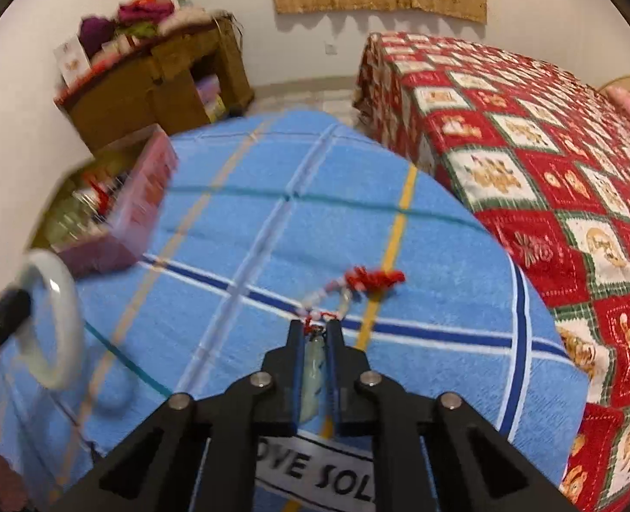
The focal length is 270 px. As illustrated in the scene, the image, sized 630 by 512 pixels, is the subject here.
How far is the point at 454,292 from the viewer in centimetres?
12.1

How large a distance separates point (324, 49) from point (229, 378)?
2.107 m

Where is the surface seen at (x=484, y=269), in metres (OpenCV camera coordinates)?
(0.094, 0.007, 0.124)

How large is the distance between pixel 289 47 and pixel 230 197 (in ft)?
6.511

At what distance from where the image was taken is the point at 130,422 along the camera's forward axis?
0.111 metres

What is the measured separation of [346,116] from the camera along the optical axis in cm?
146.5

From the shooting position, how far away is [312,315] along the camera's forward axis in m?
0.137

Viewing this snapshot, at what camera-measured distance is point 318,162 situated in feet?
0.676

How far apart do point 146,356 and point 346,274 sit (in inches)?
5.45

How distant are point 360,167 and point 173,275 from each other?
162 mm

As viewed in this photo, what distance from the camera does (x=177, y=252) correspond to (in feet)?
0.606

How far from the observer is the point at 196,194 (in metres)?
0.218

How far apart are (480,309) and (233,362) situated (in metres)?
0.132

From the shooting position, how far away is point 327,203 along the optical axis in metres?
0.180

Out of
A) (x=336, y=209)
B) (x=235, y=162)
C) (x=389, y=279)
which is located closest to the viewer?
(x=389, y=279)

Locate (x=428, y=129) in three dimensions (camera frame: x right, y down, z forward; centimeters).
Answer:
(14.7, -16.5, 29.3)

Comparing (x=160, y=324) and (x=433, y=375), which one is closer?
(x=433, y=375)

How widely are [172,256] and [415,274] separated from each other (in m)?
0.171

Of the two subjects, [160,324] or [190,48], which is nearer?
[160,324]

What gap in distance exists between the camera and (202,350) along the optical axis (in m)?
0.138

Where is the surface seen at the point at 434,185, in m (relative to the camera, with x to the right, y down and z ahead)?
(0.089, -0.053, 0.177)

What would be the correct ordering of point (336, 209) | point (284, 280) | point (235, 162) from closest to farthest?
point (284, 280) < point (336, 209) < point (235, 162)
